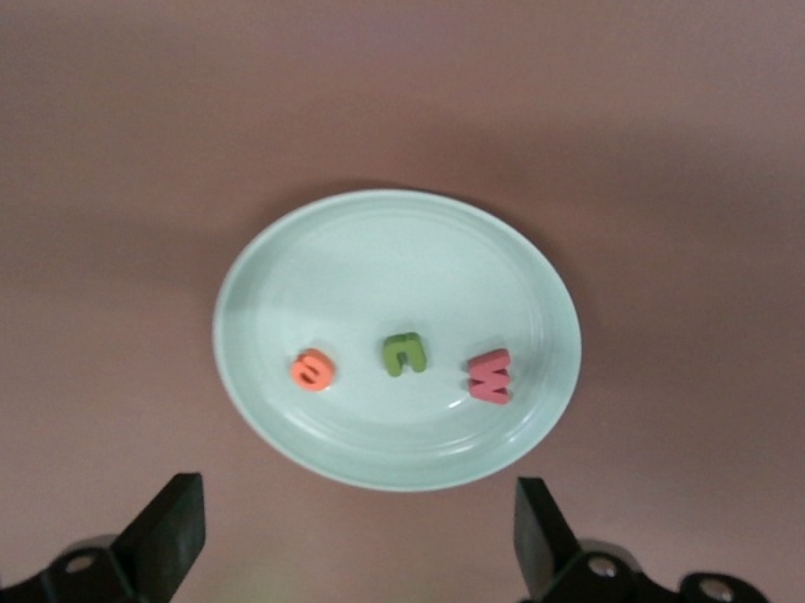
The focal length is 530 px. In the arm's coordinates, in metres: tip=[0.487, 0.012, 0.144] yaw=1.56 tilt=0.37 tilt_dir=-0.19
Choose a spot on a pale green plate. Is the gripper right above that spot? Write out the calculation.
Pale green plate: pixel (355, 270)
Going straight down, the gripper lands at: (393, 284)
Error right in the picture ≈ -0.021 m
Error up in the picture ≈ 0.009 m
Picture right, in the arm's axes = (cos(yaw), sin(yaw)) = (cos(1.56), sin(1.56)) = (0.011, 1.000)
Picture up, in the arm's axes = (-sin(yaw), cos(yaw)) = (-1.000, 0.011)
Move = error right × picture right + error up × picture up = -0.021 × (0.011, 1.000) + 0.009 × (-1.000, 0.011) = (-0.009, -0.021) m
Target = tip + move = (0.487, 0.012) + (-0.009, -0.021) = (0.478, -0.009) m
Length of the move = √((-0.009)² + (-0.021)²) = 0.023 m
Lined up (within 0.02 m)? 0.023 ≥ 0.02, so no
